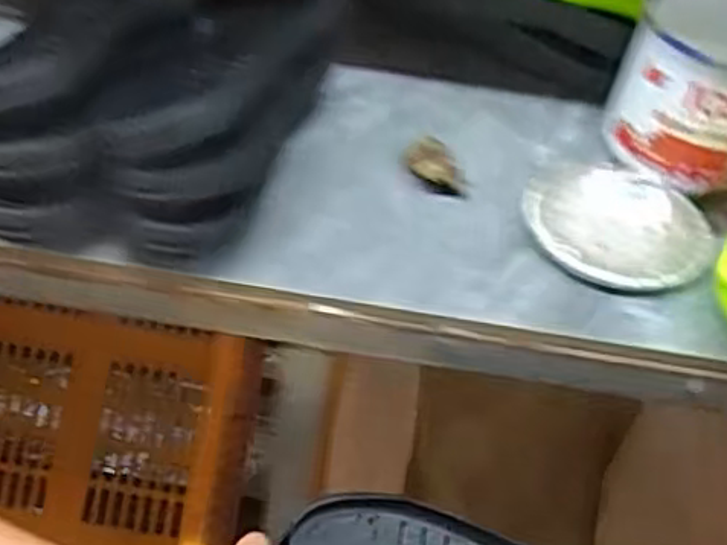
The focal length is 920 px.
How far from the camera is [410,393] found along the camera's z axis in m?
1.306

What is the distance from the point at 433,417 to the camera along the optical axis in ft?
4.292

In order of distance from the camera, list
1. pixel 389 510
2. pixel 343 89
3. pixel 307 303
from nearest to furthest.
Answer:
1. pixel 307 303
2. pixel 389 510
3. pixel 343 89

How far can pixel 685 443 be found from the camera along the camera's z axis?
113.3 centimetres

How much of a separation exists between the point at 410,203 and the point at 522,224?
67 millimetres

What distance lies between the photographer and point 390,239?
53.2cm

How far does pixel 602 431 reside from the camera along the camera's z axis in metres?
1.231

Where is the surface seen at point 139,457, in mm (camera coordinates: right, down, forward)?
(-366, 302, 1461)

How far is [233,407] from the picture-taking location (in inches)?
56.41

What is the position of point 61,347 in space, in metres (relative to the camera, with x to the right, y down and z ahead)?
(-0.430, 0.107, 1.273)

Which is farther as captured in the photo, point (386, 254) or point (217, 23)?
point (217, 23)

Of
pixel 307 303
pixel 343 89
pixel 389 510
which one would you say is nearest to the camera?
pixel 307 303

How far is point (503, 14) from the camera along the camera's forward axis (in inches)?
25.80

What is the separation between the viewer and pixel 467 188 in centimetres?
56.5

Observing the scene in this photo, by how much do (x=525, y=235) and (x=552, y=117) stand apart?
14.0 cm

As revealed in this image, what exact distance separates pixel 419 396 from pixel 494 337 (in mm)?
827

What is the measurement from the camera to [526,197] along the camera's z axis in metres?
0.549

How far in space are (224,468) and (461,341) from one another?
40.43 inches

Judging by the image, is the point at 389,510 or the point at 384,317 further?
the point at 389,510

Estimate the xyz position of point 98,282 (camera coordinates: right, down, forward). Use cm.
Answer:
(-14.7, 0.6, 49.7)

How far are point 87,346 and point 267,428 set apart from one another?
0.986 ft

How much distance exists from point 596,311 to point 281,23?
26.1 centimetres

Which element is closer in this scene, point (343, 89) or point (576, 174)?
point (576, 174)
